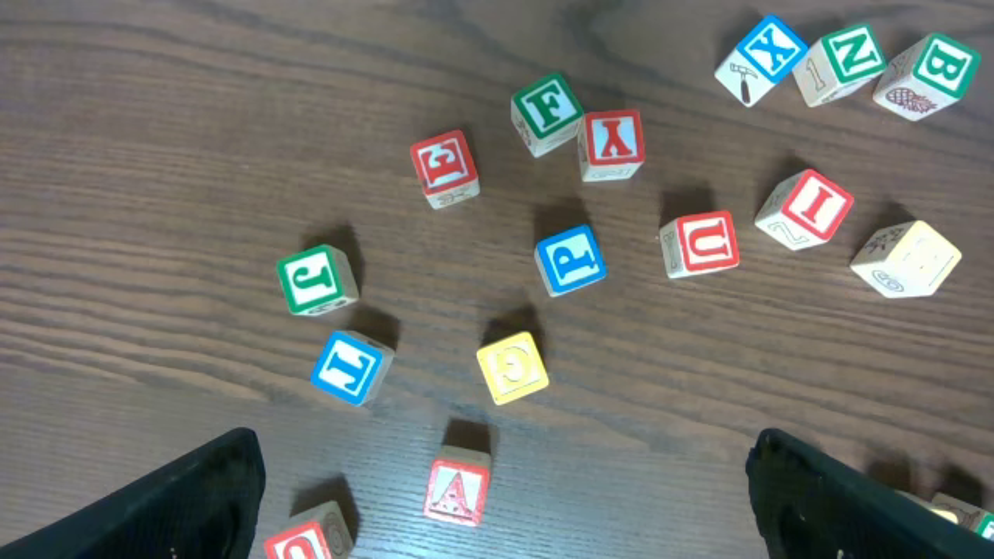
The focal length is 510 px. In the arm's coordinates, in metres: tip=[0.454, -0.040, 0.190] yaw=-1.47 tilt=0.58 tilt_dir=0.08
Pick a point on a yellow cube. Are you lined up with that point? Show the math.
Yellow cube: at (508, 357)
Spot straight below the gripper: (493, 384)
Gap right in the picture ≈ 0.007 m
Gap up in the picture ≈ 0.013 m
Picture right, in the arm's axes = (cos(yaw), sin(yaw)) = (cos(-1.47), sin(-1.47)) = (0.101, -0.995)
Picture up, in the arm's axes = (-sin(yaw), cos(yaw)) = (0.995, 0.101)
Move = gap right · picture right + gap up · picture up = 0.007 · (0.101, -0.995) + 0.013 · (0.995, 0.101) = (0.014, -0.006) m
New position = tip + move = (0.454, -0.040) + (0.014, -0.006) = (0.468, -0.046) m
Length of the move = √(0.014² + (-0.006)²) = 0.015 m
Lined up (within 0.02 m)? 0.015 < 0.02, so yes
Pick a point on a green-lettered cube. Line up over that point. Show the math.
Green-lettered cube: at (316, 270)
Spot straight below the gripper: (493, 384)
Gap right in the picture ≈ -0.095 m
Gap up in the picture ≈ 0.058 m
Picture right, in the arm's axes = (cos(yaw), sin(yaw)) = (cos(-1.47), sin(-1.47)) = (0.101, -0.995)
Picture up, in the arm's axes = (-sin(yaw), cos(yaw)) = (0.995, 0.101)
Move = gap right · picture right + gap up · picture up = -0.095 · (0.101, -0.995) + 0.058 · (0.995, 0.101) = (0.048, 0.100) m
New position = tip + move = (0.454, -0.040) + (0.048, 0.100) = (0.502, 0.060) m
Length of the move = √(0.048² + 0.100²) = 0.111 m
Lined up before the move (within 0.02 m)? 0.111 ≥ 0.02, so no
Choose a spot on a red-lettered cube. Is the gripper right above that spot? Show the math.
Red-lettered cube: at (440, 154)
Spot straight below the gripper: (493, 384)
Gap right in the picture ≈ -0.030 m
Gap up in the picture ≈ 0.122 m
Picture right, in the arm's axes = (cos(yaw), sin(yaw)) = (cos(-1.47), sin(-1.47)) = (0.101, -0.995)
Picture up, in the arm's axes = (-sin(yaw), cos(yaw)) = (0.995, 0.101)
Move = gap right · picture right + gap up · picture up = -0.030 · (0.101, -0.995) + 0.122 · (0.995, 0.101) = (0.118, 0.042) m
New position = tip + move = (0.454, -0.040) + (0.118, 0.042) = (0.572, 0.002) m
Length of the move = √(0.118² + 0.042²) = 0.125 m
Lined up (within 0.02 m)? 0.125 ≥ 0.02, so no
